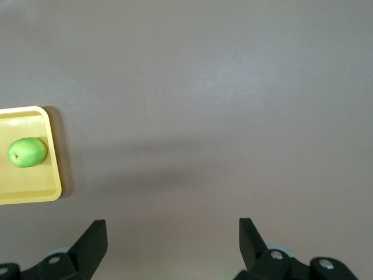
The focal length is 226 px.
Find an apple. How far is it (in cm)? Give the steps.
Location: (27, 151)
Opposite edges: (24, 138), (29, 167)
Size in the image = sqrt((29 - 24)**2 + (167 - 138)**2) = 29 px
True size ~ 7.5 cm
Depth = focal length * true size / size in the image = 226 * 7.5 / 29 = 58.4 cm
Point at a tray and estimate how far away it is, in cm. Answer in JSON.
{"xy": [35, 194], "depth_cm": 64.2}
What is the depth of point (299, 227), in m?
0.616
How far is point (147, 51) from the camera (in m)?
0.570
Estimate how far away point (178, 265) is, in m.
0.660
